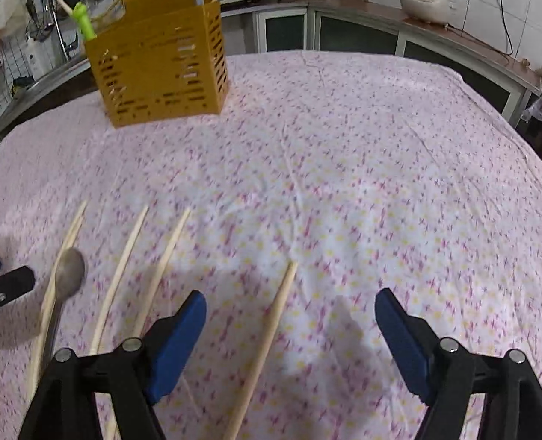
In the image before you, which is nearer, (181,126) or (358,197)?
(358,197)

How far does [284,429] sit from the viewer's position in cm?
10.7

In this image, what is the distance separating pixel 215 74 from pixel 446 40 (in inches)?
35.34

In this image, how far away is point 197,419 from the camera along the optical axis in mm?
111

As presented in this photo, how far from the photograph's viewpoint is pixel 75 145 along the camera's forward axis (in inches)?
10.87

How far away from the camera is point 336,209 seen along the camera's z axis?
7.46 inches

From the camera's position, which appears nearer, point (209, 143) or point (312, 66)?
point (209, 143)

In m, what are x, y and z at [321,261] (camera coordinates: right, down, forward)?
(0.032, 0.027, 0.166)

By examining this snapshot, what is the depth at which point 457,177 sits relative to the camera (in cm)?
20.5

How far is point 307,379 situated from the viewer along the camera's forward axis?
0.12 meters

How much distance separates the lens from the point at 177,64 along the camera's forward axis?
23.4 centimetres

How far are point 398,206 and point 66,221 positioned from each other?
0.990 ft

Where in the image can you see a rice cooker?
(425, 4)

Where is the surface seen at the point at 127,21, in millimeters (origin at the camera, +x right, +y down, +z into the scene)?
(-194, -258, 232)

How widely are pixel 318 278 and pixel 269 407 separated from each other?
0.276 feet

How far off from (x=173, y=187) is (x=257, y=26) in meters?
1.12

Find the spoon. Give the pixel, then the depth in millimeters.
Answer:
[68,273], 161 millimeters

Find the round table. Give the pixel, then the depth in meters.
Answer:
(374,154), 0.225 meters

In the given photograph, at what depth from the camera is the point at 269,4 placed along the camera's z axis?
890 mm

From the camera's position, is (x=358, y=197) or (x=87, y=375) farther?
(x=358, y=197)
